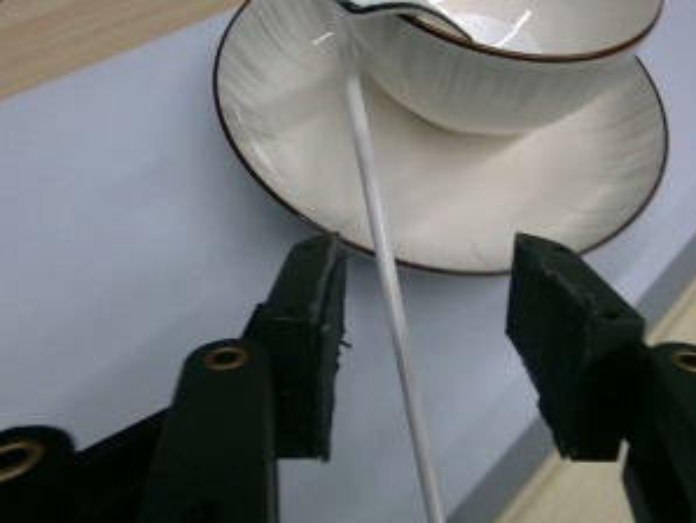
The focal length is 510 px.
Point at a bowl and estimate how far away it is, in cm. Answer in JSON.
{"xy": [559, 17], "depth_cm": 21.0}
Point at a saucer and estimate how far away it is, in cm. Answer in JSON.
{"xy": [557, 183], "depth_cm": 21.0}
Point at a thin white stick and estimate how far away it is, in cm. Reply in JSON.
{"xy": [409, 400], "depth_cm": 16.6}
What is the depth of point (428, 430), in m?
0.163
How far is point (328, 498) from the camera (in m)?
0.150
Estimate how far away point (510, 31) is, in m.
0.220
